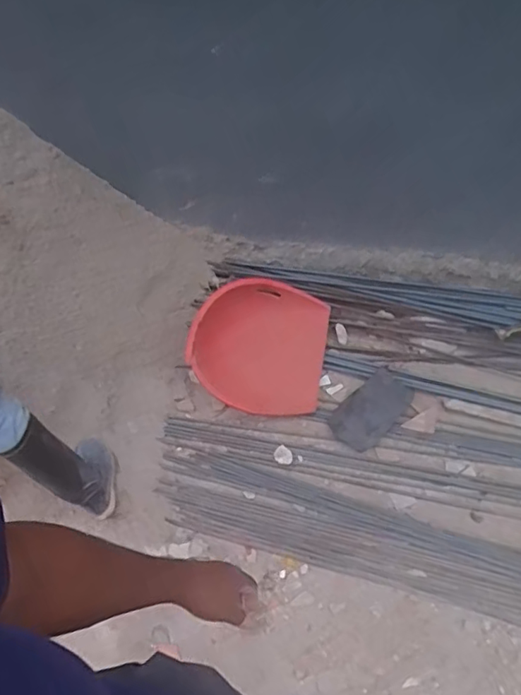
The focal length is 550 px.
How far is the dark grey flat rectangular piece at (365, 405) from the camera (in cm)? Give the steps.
Endpoints: (398, 379), (340, 442)
True span ~ 26.0 cm
Apparent span = sqrt((398 - 340)**2 + (442 - 379)**2) = 86 px
Distance = focal length * true span / apparent span = 550 * 26.0 / 86 = 166.3 cm
